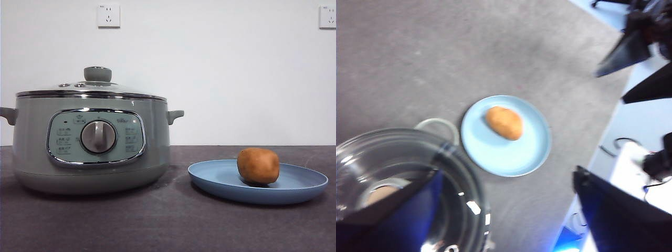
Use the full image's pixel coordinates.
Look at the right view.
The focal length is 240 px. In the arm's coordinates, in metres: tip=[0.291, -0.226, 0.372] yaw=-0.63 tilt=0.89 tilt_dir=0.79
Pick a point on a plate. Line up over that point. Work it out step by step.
Plate: pixel (504, 152)
Spot straight below the gripper: (473, 236)
Gap right in the picture ≈ 0.057 m
Gap up in the picture ≈ 0.166 m
Picture right, in the arm's axes = (cos(yaw), sin(yaw)) = (cos(-0.63), sin(-0.63)) = (0.808, -0.589)
Picture up, in the arm's axes = (-sin(yaw), cos(yaw)) = (0.589, 0.808)
Move = gap right × picture right + gap up × picture up = 0.057 × (0.808, -0.589) + 0.166 × (0.589, 0.808) = (0.144, 0.101) m
Target = tip + move = (0.291, -0.226) + (0.144, 0.101) = (0.435, -0.125) m
Distance to move = √(0.144² + 0.101²) = 0.176 m
Already lined up (within 0.02 m)? 0.176 ≥ 0.02, so no
